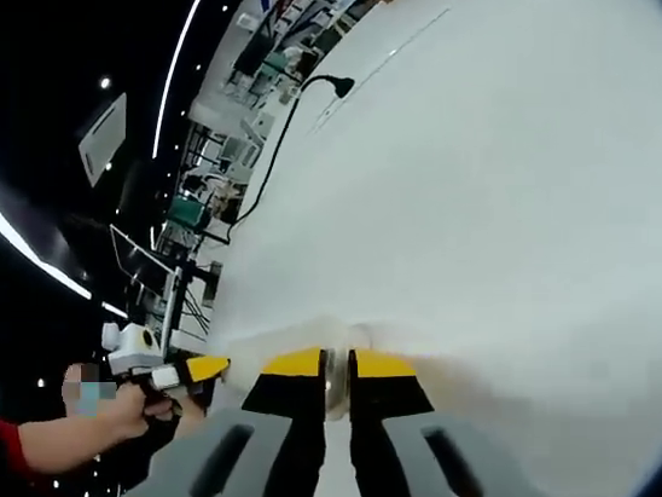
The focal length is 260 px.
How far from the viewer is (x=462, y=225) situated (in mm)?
123

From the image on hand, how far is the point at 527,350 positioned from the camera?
0.242ft

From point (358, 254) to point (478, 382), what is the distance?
0.416ft

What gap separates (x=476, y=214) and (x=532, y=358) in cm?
7.8

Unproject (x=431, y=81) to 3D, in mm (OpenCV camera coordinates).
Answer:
(93, -152, 184)

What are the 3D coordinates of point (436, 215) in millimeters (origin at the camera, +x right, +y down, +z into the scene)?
(62, -19, 140)

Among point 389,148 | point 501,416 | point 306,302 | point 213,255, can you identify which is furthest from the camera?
point 213,255

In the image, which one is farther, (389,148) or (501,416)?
(389,148)

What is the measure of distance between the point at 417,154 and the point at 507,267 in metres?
0.11

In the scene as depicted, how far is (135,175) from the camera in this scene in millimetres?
1601

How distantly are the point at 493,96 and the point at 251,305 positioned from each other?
0.37 meters

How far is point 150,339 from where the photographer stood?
28.0cm

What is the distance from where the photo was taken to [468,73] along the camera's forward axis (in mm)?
146

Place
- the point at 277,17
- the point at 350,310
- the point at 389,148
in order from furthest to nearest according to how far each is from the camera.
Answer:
1. the point at 277,17
2. the point at 389,148
3. the point at 350,310

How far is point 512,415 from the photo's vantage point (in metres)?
0.07

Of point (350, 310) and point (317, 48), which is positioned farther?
point (317, 48)

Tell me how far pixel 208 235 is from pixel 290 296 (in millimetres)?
1928

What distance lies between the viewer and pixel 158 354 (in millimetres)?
283

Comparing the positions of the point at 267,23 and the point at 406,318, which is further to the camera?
the point at 267,23

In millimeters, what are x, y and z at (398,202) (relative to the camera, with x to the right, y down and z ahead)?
(47, -32, 173)

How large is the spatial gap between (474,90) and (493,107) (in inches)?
1.18

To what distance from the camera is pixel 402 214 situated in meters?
0.17

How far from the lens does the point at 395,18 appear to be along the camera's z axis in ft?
1.10
